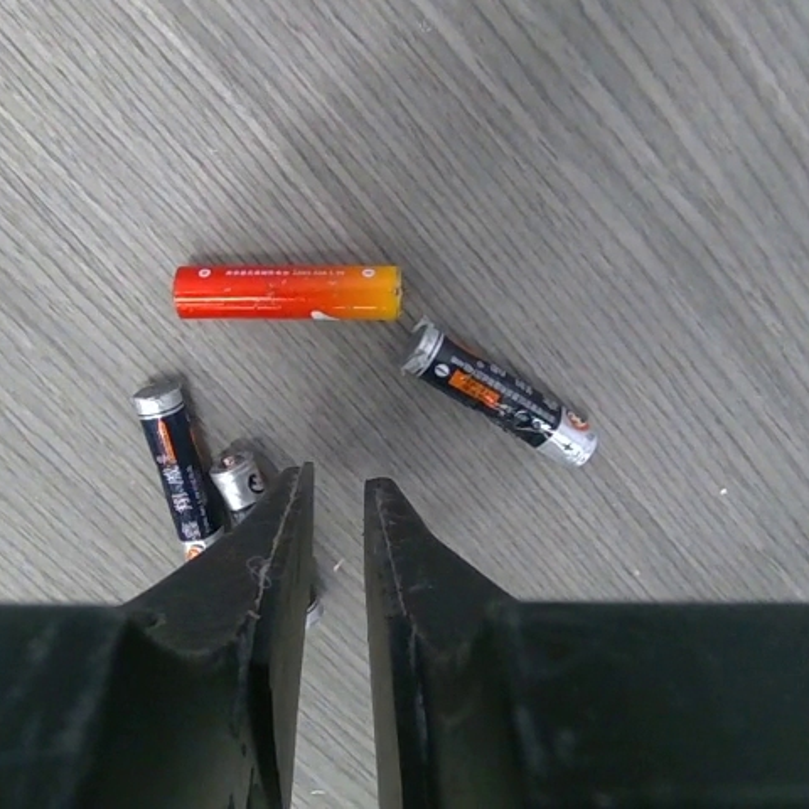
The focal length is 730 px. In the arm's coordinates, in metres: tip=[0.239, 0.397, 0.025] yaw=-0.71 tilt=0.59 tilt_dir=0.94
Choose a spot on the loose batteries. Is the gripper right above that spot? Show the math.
Loose batteries: at (289, 290)
Where the gripper would land: (338, 471)
Error right in the image ≈ -0.008 m
Error up in the image ≈ 0.041 m
Image right, in the arm's axes = (cos(yaw), sin(yaw)) = (cos(-0.71), sin(-0.71)) = (0.758, -0.652)
Image up, in the arm's axes = (-sin(yaw), cos(yaw)) = (0.652, 0.758)
Move = error right · image right + error up · image up = -0.008 · (0.758, -0.652) + 0.041 · (0.652, 0.758) = (0.021, 0.036) m
New position = tip + move = (0.239, 0.397) + (0.021, 0.036) = (0.260, 0.433) m
Distance to move = √(0.021² + 0.036²) = 0.042 m
Lined up (within 0.02 m)? 0.042 ≥ 0.02, so no
